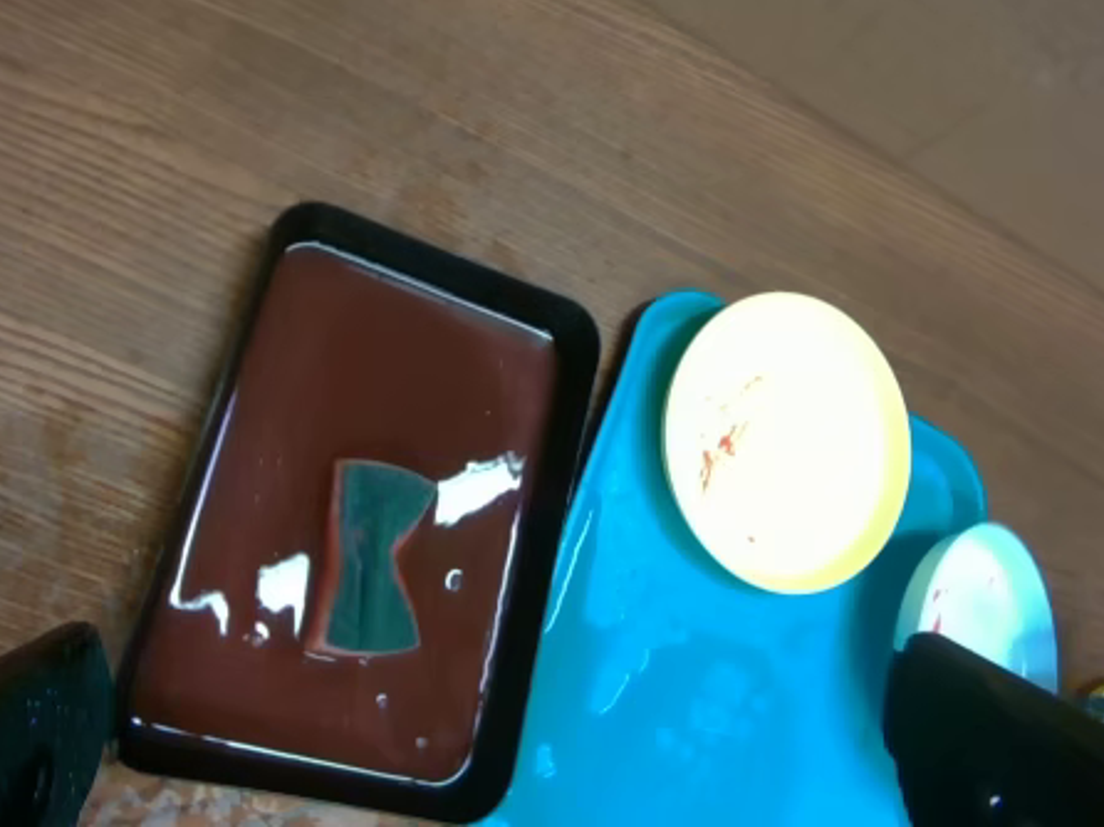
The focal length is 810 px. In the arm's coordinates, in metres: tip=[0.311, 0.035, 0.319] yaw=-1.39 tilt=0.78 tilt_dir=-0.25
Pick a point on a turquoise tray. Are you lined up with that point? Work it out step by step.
Turquoise tray: pixel (704, 714)
Spot straight below the gripper: (237, 597)
Gap right in the image ≈ 0.269 m
Gap up in the image ≈ -0.065 m
Image right, in the arm's axes = (cos(yaw), sin(yaw)) = (cos(-1.39), sin(-1.39)) = (0.180, -0.984)
Image up, in the arm's axes = (-sin(yaw), cos(yaw)) = (0.984, 0.180)
Move = gap right × image right + gap up × image up = 0.269 × (0.180, -0.984) + (-0.065) × (0.984, 0.180) = (-0.016, -0.276) m
New position = tip + move = (0.311, 0.035) + (-0.016, -0.276) = (0.295, -0.241) m
Length of the move = √((-0.016)² + (-0.276)²) = 0.276 m
Lined up (within 0.02 m)? 0.276 ≥ 0.02, so no
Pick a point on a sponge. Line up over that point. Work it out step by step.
Sponge: pixel (362, 627)
Spot straight below the gripper: (237, 597)
Gap right in the image ≈ 0.061 m
Gap up in the image ≈ -0.014 m
Image right, in the arm's axes = (cos(yaw), sin(yaw)) = (cos(-1.39), sin(-1.39)) = (0.180, -0.984)
Image up, in the arm's axes = (-sin(yaw), cos(yaw)) = (0.984, 0.180)
Move = gap right × image right + gap up × image up = 0.061 × (0.180, -0.984) + (-0.014) × (0.984, 0.180) = (-0.003, -0.063) m
New position = tip + move = (0.311, 0.035) + (-0.003, -0.063) = (0.308, -0.028) m
Length of the move = √((-0.003)² + (-0.063)²) = 0.063 m
Lined up to begin with (within 0.02 m)? 0.063 ≥ 0.02, so no
